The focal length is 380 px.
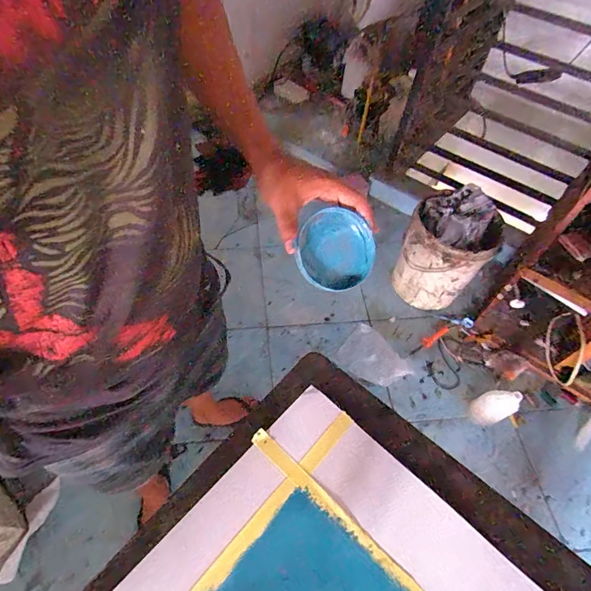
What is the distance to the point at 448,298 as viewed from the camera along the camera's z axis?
1441 millimetres

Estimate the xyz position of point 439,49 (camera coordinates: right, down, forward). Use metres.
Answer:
(0.644, -1.101, 1.750)

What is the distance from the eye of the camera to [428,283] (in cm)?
139.0

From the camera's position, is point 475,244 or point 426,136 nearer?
point 475,244

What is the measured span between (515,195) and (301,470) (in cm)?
158.4

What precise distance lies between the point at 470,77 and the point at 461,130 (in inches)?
9.79

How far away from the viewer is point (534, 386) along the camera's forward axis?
1.376 meters

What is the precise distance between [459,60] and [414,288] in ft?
3.570

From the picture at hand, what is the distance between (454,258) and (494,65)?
907 millimetres

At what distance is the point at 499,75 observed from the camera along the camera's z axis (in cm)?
151.1

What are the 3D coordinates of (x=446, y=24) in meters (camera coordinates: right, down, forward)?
(0.664, -1.191, 1.716)

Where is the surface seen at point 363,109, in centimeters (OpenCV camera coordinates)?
(35.1, -96.2, 200.6)

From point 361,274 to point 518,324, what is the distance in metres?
1.217

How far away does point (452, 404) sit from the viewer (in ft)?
4.313

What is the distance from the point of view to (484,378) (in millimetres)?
1337

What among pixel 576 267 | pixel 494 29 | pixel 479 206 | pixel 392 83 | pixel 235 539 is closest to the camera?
pixel 235 539

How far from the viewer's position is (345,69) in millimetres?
2103

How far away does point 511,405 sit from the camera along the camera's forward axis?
1.148 meters

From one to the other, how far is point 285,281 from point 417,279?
1.696 ft

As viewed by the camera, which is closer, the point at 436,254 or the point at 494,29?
the point at 436,254

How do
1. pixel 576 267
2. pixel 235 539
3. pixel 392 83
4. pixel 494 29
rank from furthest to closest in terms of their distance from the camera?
pixel 392 83, pixel 494 29, pixel 576 267, pixel 235 539

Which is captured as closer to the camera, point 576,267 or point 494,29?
point 576,267

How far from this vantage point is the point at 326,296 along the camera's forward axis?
1.530m
